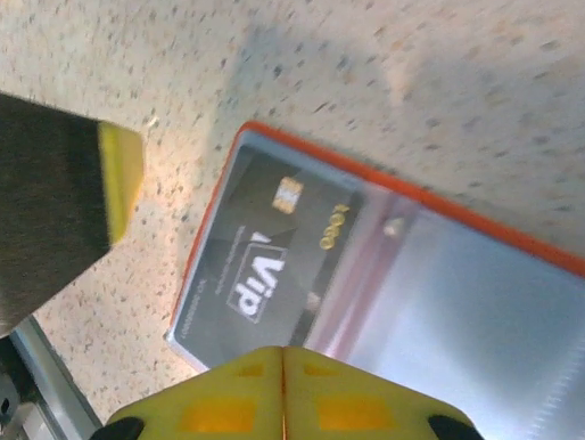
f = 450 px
camera depth of the surface at (532, 280): 0.119 metres.
Euclidean the surface at (569, 385)–the surface at (532, 280): 0.027 metres.
distant one of the surface at (5, 206), the surface at (328, 57): The surface at (328, 57).
deeper of the surface at (263, 73) and the surface at (569, 385): The surface at (263, 73).
the surface at (583, 166) camera distance: 0.123 metres.
